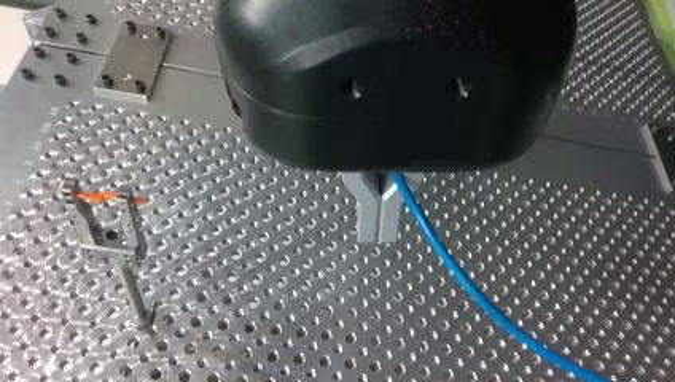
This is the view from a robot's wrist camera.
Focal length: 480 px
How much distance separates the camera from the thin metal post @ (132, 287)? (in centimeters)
approximately 31.6 cm

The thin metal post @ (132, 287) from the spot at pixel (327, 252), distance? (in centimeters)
approximately 16.4 cm

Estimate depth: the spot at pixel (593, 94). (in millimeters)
approximately 620 mm

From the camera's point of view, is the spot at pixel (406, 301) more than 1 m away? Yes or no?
no

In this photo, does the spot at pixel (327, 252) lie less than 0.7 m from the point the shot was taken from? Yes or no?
yes

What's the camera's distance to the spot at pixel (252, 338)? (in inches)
approximately 14.6 in

